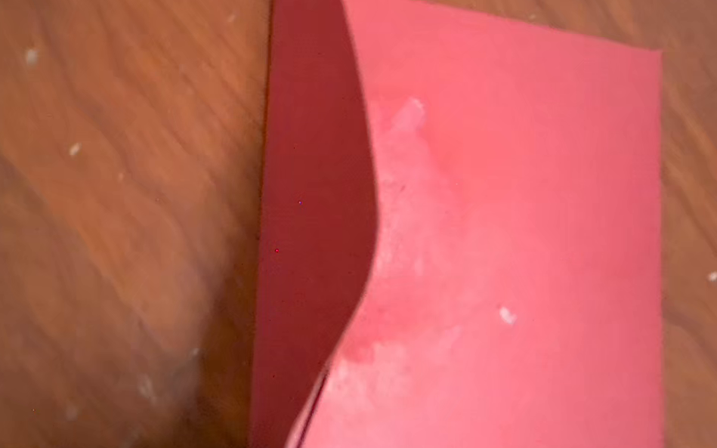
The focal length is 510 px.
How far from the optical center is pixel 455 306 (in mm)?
122

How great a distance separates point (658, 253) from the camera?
0.149 meters

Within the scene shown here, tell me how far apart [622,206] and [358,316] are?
0.077m

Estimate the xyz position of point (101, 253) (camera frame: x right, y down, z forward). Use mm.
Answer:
(-48, 5, 87)

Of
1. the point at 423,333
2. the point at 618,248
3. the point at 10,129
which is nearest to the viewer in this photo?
the point at 10,129

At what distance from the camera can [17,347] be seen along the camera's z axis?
3.20 inches

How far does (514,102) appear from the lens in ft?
0.425

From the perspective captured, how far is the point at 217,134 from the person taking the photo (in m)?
0.097

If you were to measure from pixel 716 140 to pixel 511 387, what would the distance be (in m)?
0.089

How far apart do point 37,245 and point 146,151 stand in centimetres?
2.5

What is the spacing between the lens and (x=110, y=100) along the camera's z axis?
8.8cm

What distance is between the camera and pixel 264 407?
95 mm

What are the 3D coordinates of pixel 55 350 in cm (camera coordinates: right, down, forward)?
(-5.4, 2.1, 8.4)

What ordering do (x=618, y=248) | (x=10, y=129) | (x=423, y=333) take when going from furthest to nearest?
(x=618, y=248), (x=423, y=333), (x=10, y=129)

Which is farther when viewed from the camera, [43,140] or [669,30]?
[669,30]

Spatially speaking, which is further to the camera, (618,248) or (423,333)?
(618,248)

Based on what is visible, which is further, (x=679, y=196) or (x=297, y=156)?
(x=679, y=196)

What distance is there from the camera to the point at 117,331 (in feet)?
0.291

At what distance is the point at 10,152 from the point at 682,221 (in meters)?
0.162

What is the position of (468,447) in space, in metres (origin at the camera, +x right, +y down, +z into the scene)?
(0.023, 0.046, 0.123)

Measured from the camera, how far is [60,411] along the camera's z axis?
0.084 meters

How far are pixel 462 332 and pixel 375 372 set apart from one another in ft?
0.075

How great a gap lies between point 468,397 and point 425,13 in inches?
3.21
